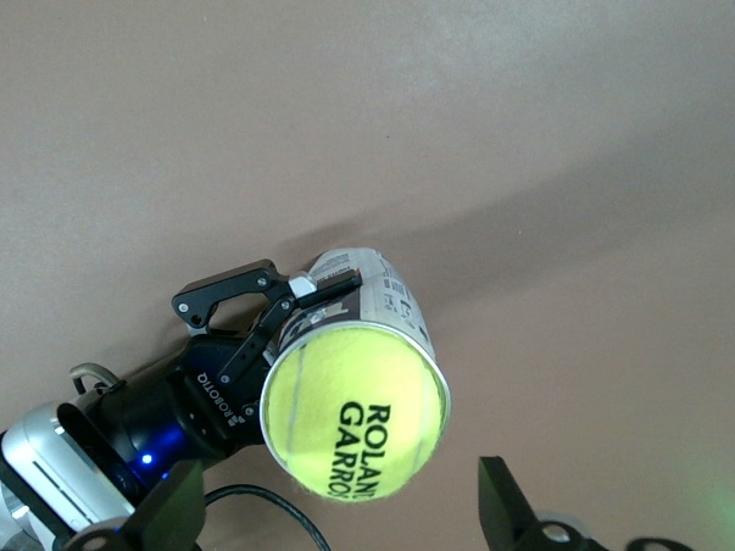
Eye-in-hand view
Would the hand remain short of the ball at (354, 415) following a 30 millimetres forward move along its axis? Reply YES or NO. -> NO
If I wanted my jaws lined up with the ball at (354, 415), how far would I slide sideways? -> right by 4 millimetres
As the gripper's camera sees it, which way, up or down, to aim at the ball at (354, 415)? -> up
